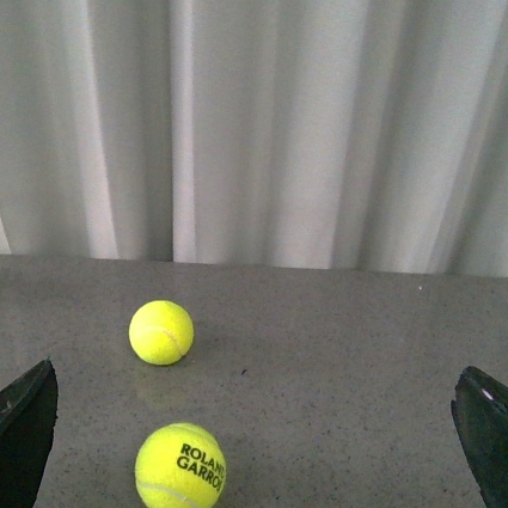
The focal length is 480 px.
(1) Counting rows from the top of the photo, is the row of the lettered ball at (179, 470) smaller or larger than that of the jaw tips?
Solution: The row number is larger for the lettered ball at (179, 470).
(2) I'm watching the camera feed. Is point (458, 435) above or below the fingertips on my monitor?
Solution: In the photo, point (458, 435) is below the fingertips.
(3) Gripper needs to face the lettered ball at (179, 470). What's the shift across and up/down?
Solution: 28 mm left and 206 mm down should do it.
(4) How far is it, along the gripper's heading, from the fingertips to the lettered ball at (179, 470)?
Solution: Approximately 133 mm.
